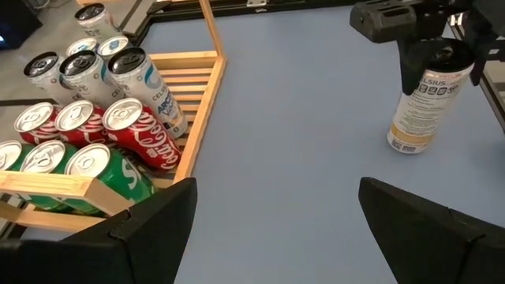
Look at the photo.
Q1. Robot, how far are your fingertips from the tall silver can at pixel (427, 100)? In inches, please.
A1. 10.6

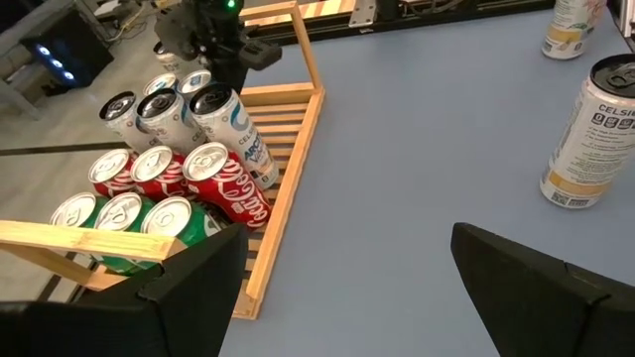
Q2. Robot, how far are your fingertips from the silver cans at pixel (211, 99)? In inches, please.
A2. 11.7

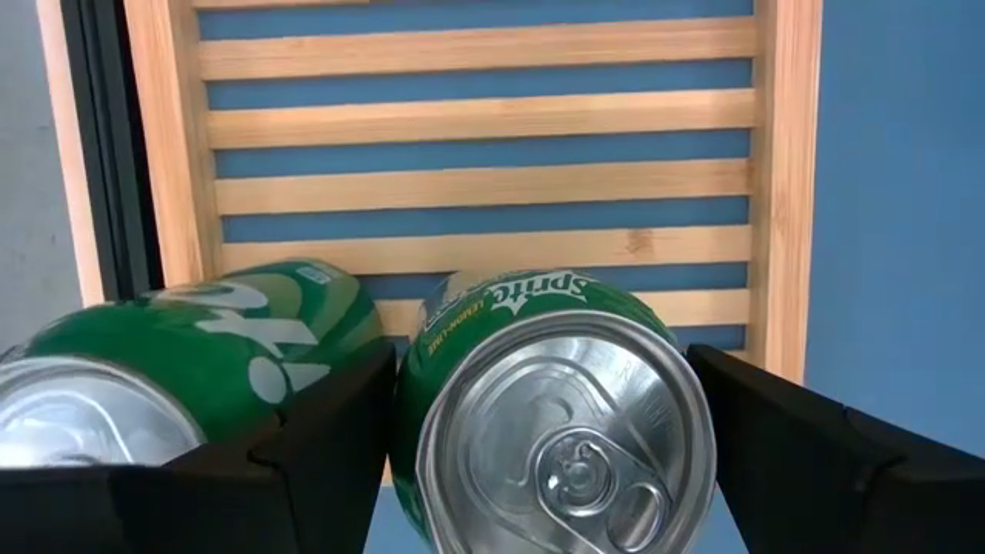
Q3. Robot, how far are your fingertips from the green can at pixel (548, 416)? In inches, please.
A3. 1.2

